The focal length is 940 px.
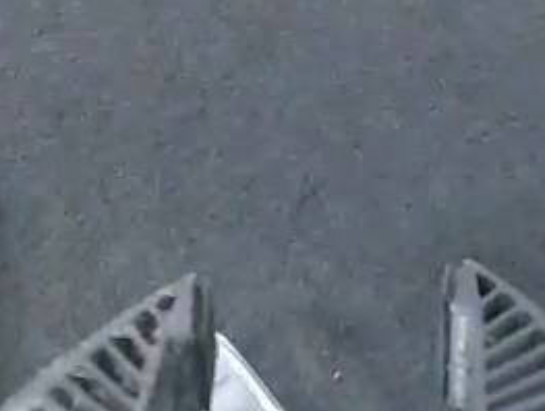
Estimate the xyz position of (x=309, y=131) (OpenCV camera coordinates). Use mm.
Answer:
(9, -18, 232)

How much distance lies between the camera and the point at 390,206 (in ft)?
0.72

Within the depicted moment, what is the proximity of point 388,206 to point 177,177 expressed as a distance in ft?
0.17

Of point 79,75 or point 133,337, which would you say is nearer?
point 133,337

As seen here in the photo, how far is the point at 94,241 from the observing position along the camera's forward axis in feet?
0.75

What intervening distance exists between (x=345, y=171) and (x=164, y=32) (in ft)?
0.21

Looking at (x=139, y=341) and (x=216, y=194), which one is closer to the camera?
(x=139, y=341)

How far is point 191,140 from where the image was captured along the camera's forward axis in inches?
9.28

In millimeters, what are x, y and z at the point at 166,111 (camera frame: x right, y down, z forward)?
(-27, -24, 240)

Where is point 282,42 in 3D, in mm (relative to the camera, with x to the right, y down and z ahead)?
(3, -43, 245)

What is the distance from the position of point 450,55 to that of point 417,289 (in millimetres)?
63

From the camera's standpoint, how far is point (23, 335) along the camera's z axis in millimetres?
220

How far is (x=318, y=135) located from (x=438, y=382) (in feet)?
0.22

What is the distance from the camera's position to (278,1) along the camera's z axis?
0.823ft

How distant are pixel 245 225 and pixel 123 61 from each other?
60 millimetres

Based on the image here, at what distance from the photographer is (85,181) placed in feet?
0.77

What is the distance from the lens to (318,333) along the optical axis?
0.690 ft

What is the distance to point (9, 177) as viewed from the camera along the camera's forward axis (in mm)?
238

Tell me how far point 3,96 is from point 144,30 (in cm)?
4.1

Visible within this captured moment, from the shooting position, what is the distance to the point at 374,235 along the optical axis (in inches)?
8.59

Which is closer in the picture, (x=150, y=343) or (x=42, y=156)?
(x=150, y=343)
